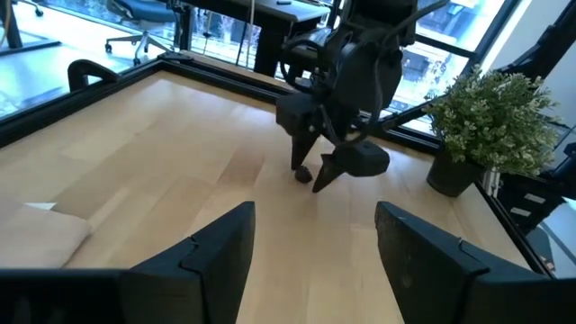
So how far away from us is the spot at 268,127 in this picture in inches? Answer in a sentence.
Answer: I'd estimate 22.2in.
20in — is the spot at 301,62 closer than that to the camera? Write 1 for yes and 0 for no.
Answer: 0
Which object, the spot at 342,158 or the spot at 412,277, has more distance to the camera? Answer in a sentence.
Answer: The spot at 342,158 is deeper.
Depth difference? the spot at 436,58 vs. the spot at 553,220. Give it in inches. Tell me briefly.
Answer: 31.1in farther.
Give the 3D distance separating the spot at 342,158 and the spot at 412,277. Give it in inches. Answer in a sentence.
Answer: They're about 11.2in apart.
